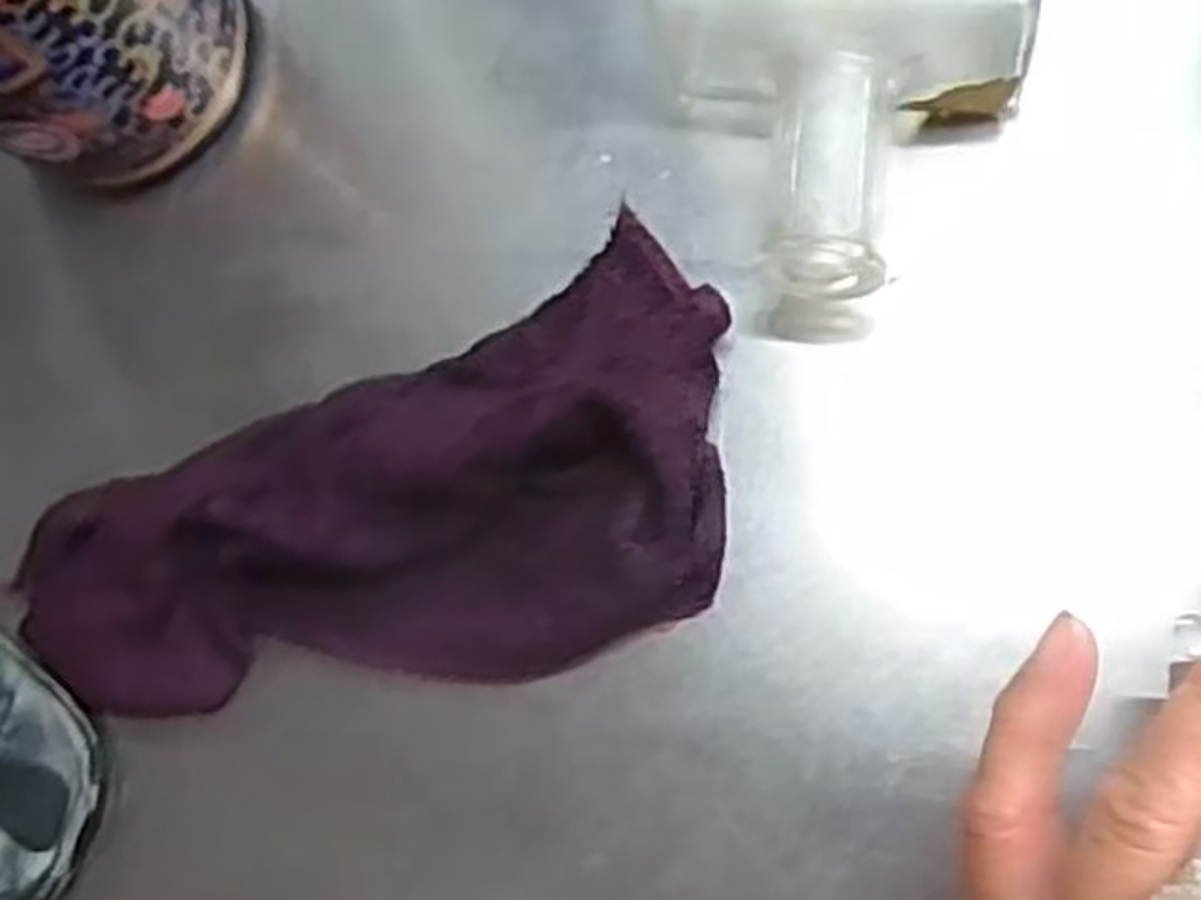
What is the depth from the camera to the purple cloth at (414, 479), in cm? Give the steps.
Opposite edges: (42, 665), (729, 315)
Actual span across the line of sight ≈ 18.8 cm
Span in the image = √((729 − 42)² + (665 − 315)²) = 771 px
Focal length ≈ 1280 px
Depth = focal length × actual span / span in the image = 1280 × 18.8 / 771 = 31.2 cm
